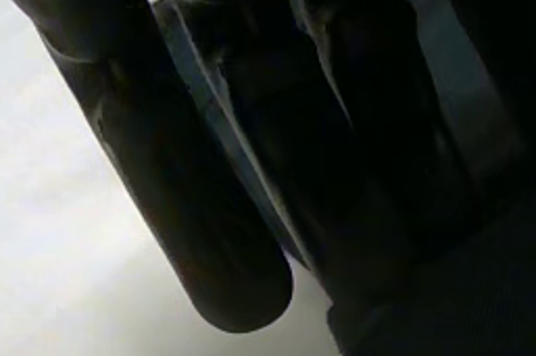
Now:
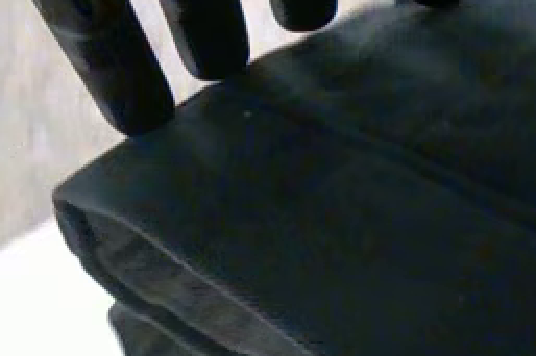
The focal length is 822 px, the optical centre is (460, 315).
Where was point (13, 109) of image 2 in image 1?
out of view
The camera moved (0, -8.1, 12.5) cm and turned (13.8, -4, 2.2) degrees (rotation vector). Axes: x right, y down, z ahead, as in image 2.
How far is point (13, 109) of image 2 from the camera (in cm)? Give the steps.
In image 1: out of view, so can't triangulate
Depth ≈ 55.1 cm
